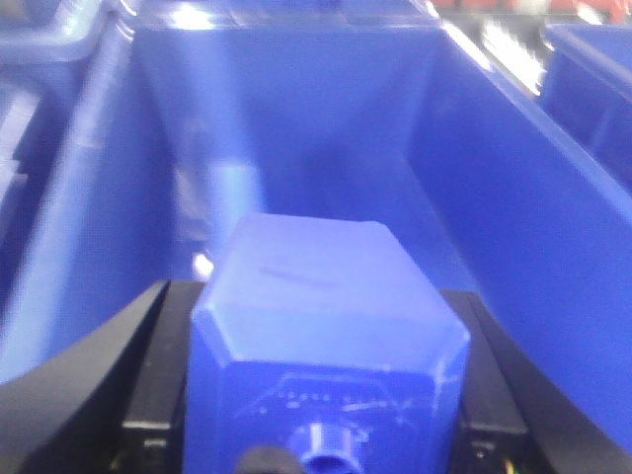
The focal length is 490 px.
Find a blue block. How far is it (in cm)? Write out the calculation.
Position in the image: (330, 350)
Edge pixels: (192, 342), (465, 356)
Span in the image = √((465 − 192)² + (356 − 342)²) = 273 px
Physical span ≈ 4.1 cm
Distance = focal length × physical span / span in the image = 490 × 4.1 / 273 = 7.4 cm
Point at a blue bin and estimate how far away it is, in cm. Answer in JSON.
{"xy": [587, 91], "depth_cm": 52.1}
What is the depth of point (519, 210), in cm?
40.5
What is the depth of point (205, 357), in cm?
7.2
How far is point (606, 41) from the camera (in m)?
0.585
